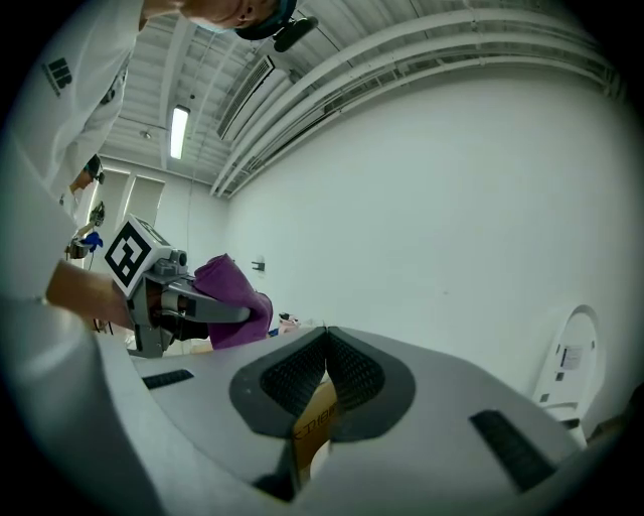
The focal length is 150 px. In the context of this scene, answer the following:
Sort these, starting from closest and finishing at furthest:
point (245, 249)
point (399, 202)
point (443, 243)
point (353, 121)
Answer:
point (443, 243) < point (399, 202) < point (353, 121) < point (245, 249)

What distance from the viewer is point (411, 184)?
0.764 m

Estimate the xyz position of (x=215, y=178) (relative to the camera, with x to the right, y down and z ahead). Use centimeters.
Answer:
(-225.5, -152.2, 254.3)

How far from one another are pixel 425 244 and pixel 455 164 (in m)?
0.486

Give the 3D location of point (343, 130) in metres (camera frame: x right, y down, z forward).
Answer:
(0.165, -1.100, 1.143)

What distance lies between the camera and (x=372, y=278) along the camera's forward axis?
2.795 ft

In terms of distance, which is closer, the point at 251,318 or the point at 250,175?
the point at 251,318

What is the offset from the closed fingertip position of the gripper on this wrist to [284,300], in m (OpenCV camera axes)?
(-0.370, 0.389, 1.225)

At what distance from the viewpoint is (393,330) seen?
0.729 m

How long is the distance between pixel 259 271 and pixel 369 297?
1336 millimetres

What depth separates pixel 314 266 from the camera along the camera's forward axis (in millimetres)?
1145

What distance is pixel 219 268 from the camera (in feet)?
0.424

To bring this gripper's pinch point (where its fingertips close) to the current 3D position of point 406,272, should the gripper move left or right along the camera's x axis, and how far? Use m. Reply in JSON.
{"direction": "right", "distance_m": 0.432}

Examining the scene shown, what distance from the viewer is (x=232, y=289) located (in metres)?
0.135

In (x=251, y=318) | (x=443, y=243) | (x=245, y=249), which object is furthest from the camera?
(x=245, y=249)

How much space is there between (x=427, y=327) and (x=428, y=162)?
2.945 ft

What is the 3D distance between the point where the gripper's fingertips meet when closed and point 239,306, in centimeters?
8.5

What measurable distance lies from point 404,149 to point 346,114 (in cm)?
81.0

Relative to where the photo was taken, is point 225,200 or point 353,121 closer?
point 353,121

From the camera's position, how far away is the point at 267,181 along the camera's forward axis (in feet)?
6.151

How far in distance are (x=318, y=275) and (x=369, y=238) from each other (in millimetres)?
463

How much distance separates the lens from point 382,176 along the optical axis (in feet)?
2.889

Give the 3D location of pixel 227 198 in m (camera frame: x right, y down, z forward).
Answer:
(-2.167, -1.217, 2.929)

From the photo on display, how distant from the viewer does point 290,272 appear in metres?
1.320

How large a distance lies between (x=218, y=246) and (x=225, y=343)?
11.007ft

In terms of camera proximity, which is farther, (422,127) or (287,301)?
(287,301)

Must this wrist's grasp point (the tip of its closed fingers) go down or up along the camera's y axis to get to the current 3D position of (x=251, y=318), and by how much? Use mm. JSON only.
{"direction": "down", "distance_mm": 21}
